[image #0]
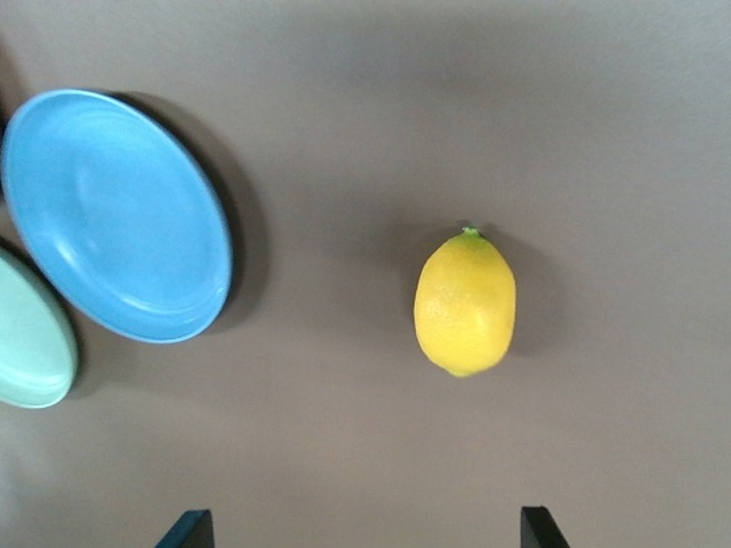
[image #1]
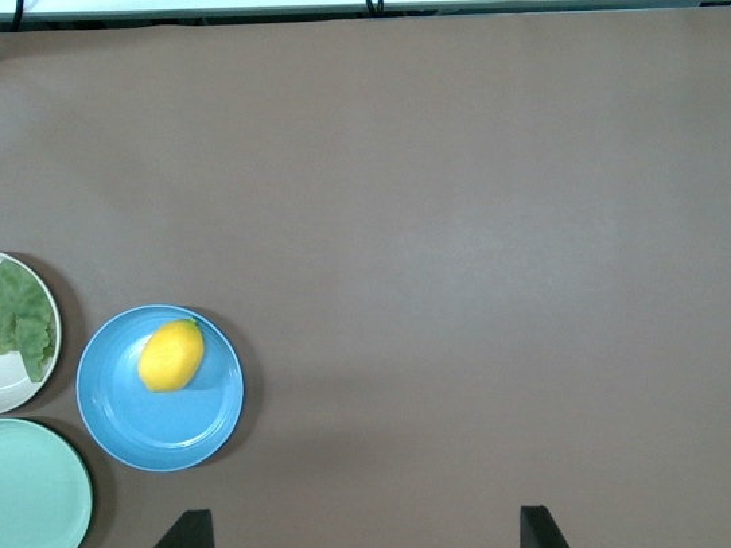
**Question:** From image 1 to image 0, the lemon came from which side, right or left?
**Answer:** Left.

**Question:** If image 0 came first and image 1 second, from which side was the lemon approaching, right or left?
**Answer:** Right.

